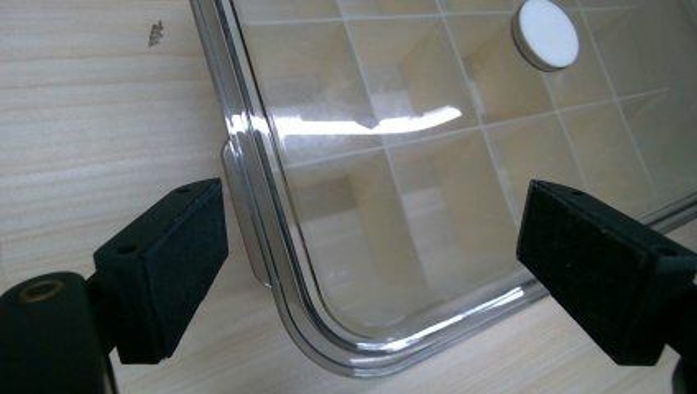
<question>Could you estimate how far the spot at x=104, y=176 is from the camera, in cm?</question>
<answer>It's 16.3 centimeters away.</answer>
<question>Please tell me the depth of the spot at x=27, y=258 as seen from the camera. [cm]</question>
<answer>14.8 centimeters, roughly.</answer>
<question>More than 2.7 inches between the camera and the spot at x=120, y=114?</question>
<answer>yes</answer>
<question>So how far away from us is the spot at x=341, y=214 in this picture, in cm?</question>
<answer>19.7 centimeters or so.</answer>
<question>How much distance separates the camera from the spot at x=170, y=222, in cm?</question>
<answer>It's 7.4 centimeters away.</answer>
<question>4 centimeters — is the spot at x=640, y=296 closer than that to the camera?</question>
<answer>no</answer>
